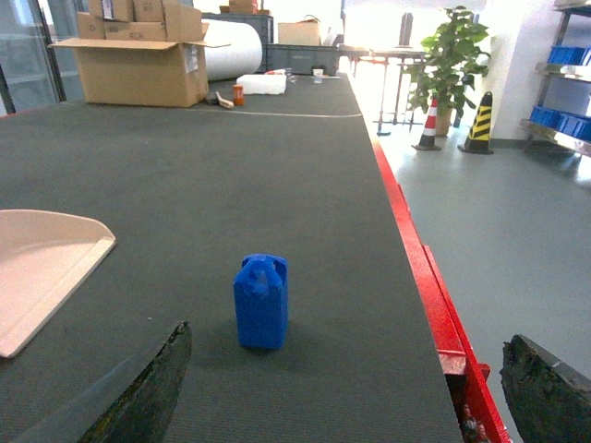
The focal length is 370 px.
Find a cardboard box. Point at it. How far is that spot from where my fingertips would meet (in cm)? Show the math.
Where the fingertips would meet: at (336, 312), depth: about 10.1 cm
Cardboard box: at (90, 27), depth: about 144.6 cm
Forward = object depth - fingertip depth = 144.6 - 10.1 = 134.5 cm
Right of the fingertips: about -85.4 cm
Down from the fingertips: about -82.6 cm
Distance = sqrt(forward^2 + right^2 + down^2) = sqrt(134.5^2 + (-85.4)^2 + (-82.6)^2) = 179.5 cm
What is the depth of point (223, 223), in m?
0.624
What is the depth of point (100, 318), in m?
0.407
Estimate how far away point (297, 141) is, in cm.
109.7
